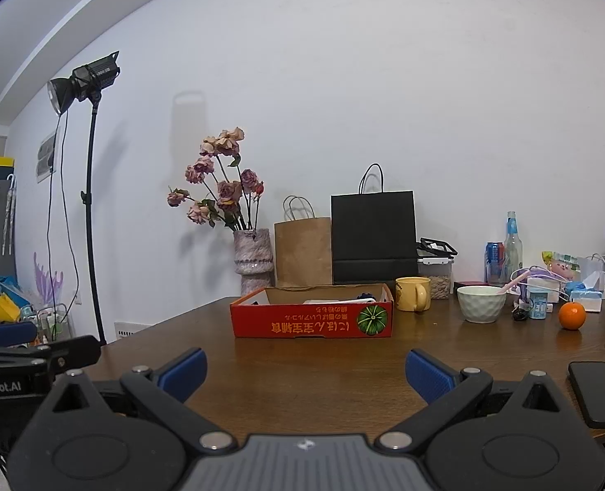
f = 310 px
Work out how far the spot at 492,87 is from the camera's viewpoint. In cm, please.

about 84.8cm

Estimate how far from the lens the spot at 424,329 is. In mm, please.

about 581mm

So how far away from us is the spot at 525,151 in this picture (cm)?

about 82.7cm

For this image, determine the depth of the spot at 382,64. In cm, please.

about 96.8cm

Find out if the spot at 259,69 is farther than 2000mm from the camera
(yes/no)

no

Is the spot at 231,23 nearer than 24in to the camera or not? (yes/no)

no

